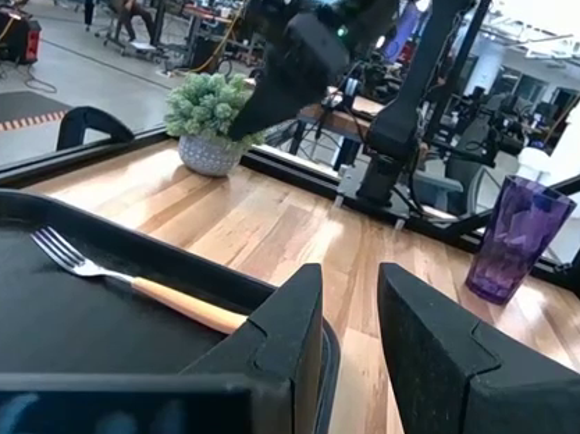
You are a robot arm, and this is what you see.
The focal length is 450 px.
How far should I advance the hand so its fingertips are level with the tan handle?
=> 21.2 centimeters or so.
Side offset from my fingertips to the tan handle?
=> Maybe 8.4 centimeters to the left.
